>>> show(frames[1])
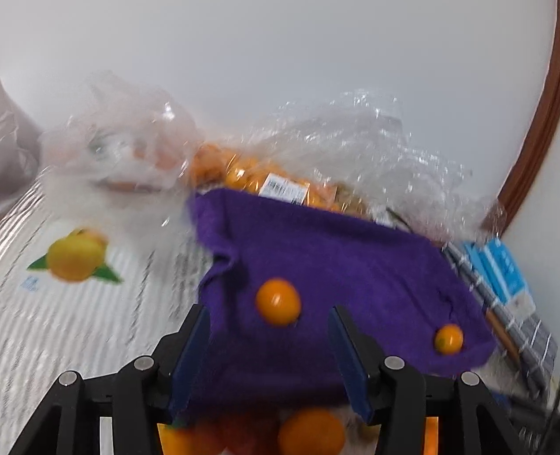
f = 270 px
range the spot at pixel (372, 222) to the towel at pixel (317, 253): 4.0 in
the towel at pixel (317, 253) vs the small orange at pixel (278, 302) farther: The towel
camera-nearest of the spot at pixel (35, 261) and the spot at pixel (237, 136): The spot at pixel (35, 261)
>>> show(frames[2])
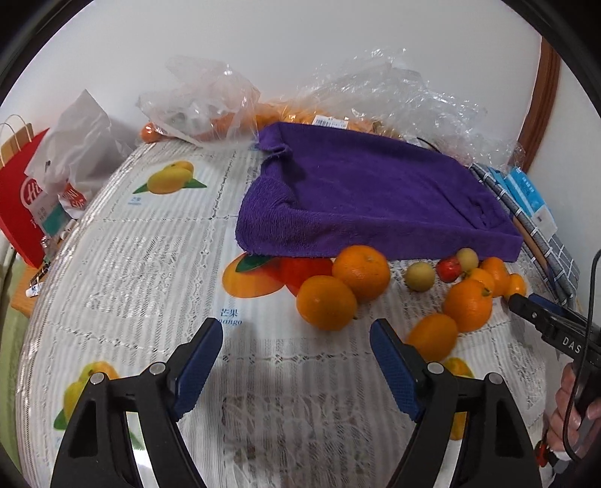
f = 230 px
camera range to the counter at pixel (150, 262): 6.1 in
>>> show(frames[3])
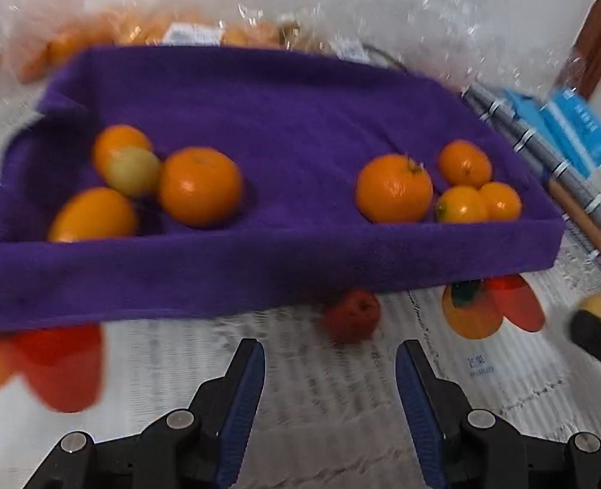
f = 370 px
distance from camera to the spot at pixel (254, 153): 8.9 in
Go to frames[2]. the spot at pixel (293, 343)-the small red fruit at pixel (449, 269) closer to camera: The spot at pixel (293, 343)
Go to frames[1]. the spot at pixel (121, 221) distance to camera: 9.2 in
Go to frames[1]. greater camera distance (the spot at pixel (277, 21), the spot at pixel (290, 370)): The spot at pixel (277, 21)
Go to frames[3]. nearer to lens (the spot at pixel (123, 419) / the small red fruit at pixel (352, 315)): The spot at pixel (123, 419)
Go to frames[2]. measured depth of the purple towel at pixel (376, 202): 9.1 in
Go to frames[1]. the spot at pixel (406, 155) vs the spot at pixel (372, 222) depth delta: 3.7 in
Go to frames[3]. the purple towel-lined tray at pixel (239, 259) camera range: 5.4 in
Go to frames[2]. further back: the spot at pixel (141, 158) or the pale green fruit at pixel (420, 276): The spot at pixel (141, 158)
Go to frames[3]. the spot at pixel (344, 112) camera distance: 11.5 in
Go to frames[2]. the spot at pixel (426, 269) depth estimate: 6.3 in
